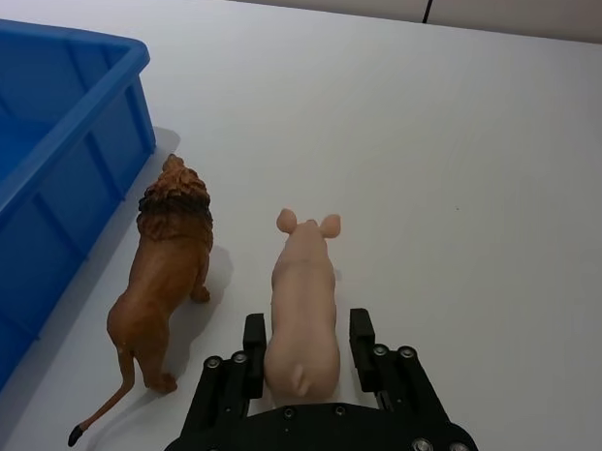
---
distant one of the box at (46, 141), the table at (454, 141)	the table
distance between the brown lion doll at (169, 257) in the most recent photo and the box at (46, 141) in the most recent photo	8 cm
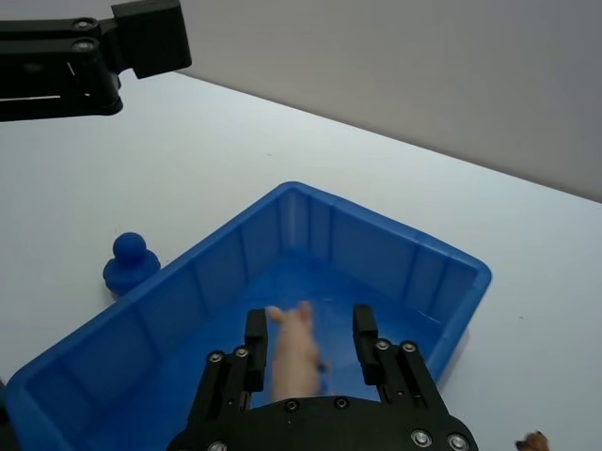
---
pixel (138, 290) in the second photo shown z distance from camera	24 cm
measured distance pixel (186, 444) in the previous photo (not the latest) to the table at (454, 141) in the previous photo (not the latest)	28 cm
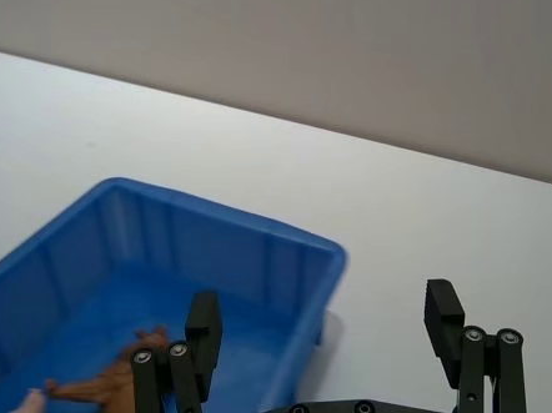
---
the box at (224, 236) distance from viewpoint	33 cm
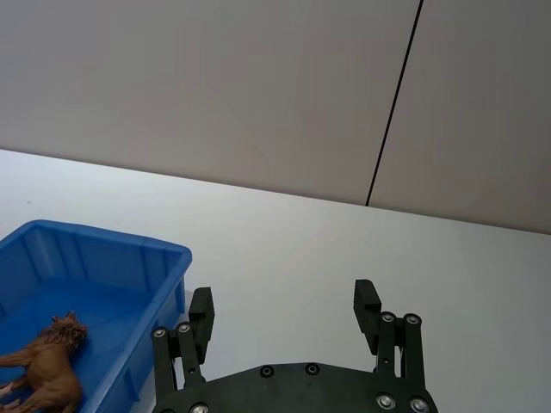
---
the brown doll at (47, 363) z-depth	26 cm
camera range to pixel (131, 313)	35 cm
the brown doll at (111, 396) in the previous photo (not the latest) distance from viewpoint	27 cm
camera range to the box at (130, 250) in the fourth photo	34 cm
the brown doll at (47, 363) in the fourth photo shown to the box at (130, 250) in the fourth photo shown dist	12 cm
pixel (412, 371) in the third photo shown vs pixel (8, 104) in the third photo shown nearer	pixel (412, 371) in the third photo shown
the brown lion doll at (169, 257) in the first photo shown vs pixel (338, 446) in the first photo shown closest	pixel (338, 446) in the first photo shown
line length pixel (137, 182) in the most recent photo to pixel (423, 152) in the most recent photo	46 cm
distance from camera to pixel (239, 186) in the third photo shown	47 cm
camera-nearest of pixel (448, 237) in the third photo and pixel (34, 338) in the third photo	pixel (34, 338) in the third photo
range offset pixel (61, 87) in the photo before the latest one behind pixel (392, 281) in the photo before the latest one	21 cm
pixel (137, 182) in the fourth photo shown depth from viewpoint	56 cm
